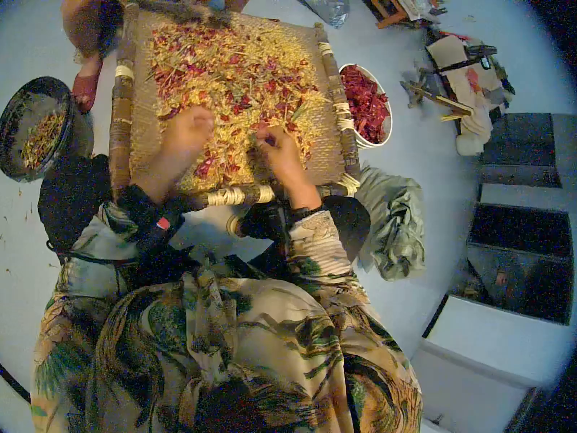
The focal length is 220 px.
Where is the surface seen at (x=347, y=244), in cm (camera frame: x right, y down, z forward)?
(13.4, 6.2, 48.6)

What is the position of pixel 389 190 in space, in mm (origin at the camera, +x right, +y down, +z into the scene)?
(453, -113, 914)

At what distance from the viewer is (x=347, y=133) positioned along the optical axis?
1.759ft

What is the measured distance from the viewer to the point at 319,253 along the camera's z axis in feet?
1.19

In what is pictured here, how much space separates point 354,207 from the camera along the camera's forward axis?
50.9 centimetres

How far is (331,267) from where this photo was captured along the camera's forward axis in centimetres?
35.9

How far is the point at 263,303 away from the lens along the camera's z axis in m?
0.22

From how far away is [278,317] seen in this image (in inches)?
8.22

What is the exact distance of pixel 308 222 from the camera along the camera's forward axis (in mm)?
373

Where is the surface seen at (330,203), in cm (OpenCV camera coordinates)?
(9.7, -2.9, 50.5)

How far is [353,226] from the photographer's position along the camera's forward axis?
49.6cm

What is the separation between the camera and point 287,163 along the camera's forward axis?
386 millimetres
